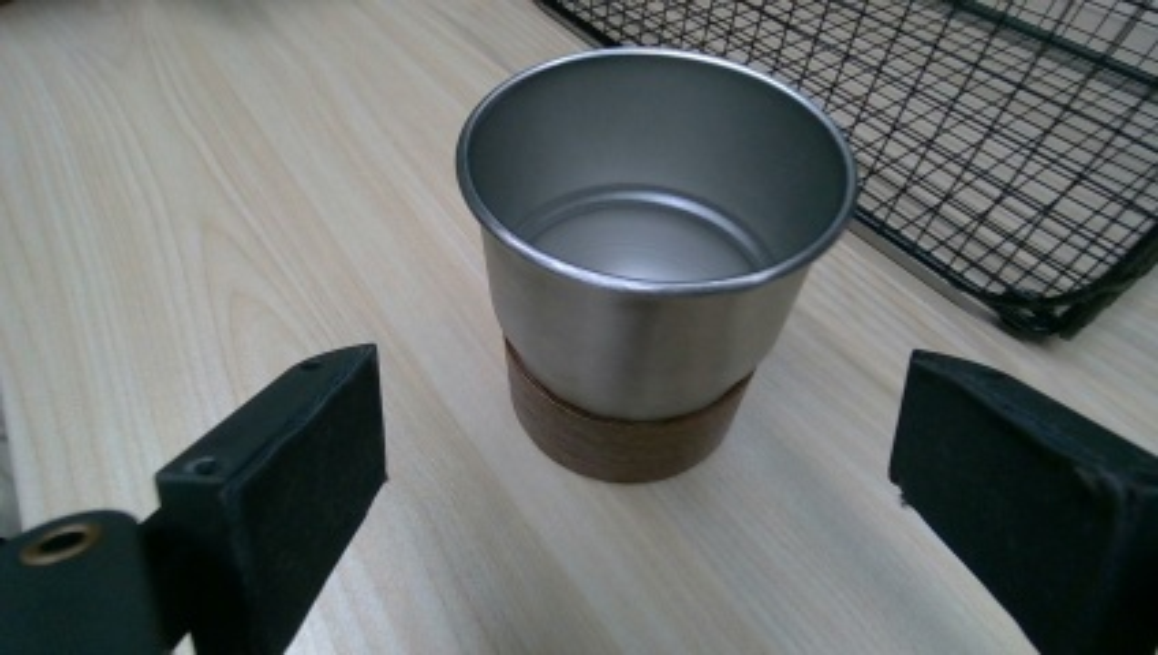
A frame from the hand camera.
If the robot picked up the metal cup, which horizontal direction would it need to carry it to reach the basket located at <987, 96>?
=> right
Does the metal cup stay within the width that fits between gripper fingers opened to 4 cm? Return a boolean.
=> False
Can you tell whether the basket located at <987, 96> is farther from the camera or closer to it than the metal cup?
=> farther
